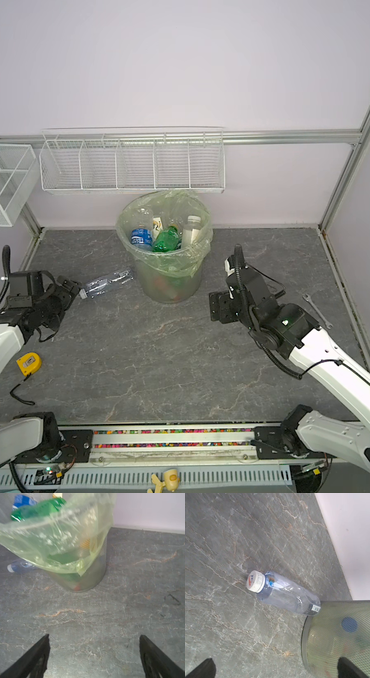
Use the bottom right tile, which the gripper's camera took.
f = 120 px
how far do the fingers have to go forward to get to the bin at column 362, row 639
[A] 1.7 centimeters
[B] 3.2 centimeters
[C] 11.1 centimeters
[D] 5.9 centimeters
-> C
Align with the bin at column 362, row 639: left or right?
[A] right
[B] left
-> A
